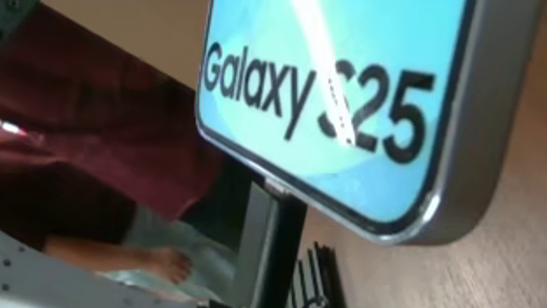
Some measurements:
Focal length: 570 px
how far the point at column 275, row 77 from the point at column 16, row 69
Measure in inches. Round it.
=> 36 in or so.
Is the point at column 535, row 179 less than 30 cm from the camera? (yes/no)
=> no
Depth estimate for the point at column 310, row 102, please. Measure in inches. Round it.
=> Approximately 3 in.
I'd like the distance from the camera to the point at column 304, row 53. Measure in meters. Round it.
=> Maybe 0.07 m.
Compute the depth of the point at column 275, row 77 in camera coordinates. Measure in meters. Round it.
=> It's 0.08 m away.
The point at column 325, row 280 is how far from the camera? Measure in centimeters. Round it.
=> Its depth is about 62 cm.
